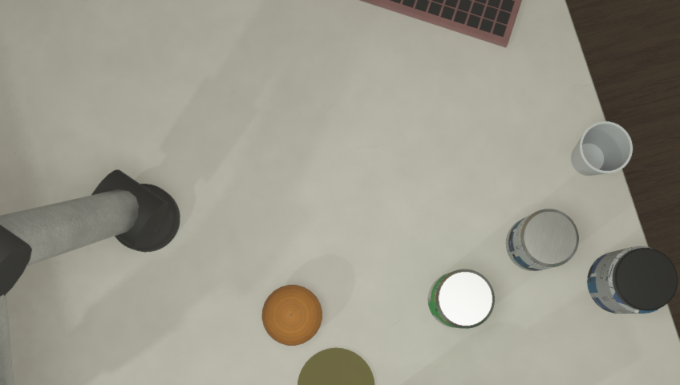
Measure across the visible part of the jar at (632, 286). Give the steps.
Physical span: about 8.3 cm
Opposite edges: (632, 247), (632, 313)
Span in the image = 313 - 247 = 66 px
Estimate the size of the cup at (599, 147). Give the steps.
Physical span: about 7.4 cm
Opposite edges: (573, 151), (631, 144)
Span in the image = sqrt((631 - 573)^2 + (151 - 144)^2) = 58 px
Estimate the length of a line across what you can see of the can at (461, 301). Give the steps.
Physical span: about 7.2 cm
Opposite edges: (461, 269), (461, 328)
Span in the image = 328 - 269 = 59 px
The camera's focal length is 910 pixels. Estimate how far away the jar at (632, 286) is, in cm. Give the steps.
Distance = focal length * physical span / span in the image = 910 * 8.3 / 66 = 114.4 cm
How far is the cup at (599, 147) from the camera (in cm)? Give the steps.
Distance = focal length * physical span / span in the image = 910 * 7.4 / 58 = 116.1 cm
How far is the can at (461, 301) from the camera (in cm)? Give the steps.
Distance = focal length * physical span / span in the image = 910 * 7.2 / 59 = 111.1 cm
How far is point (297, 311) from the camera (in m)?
1.17
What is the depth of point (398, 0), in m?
1.28
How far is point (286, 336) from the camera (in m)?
1.18
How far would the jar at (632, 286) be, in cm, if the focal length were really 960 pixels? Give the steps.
Distance = focal length * physical span / span in the image = 960 * 8.3 / 66 = 120.7 cm
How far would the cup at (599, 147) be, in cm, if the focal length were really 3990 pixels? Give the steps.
Distance = focal length * physical span / span in the image = 3990 * 7.4 / 58 = 509.1 cm
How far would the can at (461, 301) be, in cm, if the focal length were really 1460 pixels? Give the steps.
Distance = focal length * physical span / span in the image = 1460 * 7.2 / 59 = 178.2 cm
